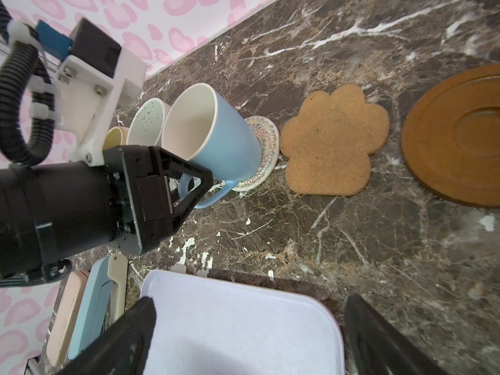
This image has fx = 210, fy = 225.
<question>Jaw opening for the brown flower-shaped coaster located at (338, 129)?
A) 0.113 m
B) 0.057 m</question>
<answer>A</answer>
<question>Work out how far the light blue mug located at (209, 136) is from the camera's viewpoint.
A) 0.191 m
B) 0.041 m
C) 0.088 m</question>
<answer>A</answer>
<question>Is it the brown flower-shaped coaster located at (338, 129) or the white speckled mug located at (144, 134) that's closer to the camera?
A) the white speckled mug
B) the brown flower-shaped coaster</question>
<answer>B</answer>
